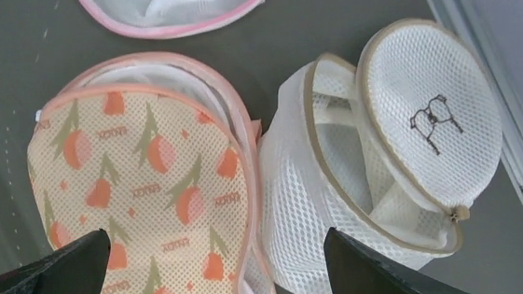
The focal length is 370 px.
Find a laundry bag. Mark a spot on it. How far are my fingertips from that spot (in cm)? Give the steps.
Where the fingertips would meet: at (216, 237), depth ≈ 14.9 cm
Laundry bag: at (381, 151), depth ≈ 25.3 cm
Ahead = object depth − fingertip depth = 25.3 − 14.9 = 10.4 cm
Right of the fingertips ≈ 11.2 cm
Down from the fingertips ≈ -4.5 cm
Distance = √(ahead² + right² + down²) = √(10.4² + 11.2² + (-4.5)²) = 15.9 cm
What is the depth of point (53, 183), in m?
0.286
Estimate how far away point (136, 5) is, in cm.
30.7
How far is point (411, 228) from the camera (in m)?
0.281
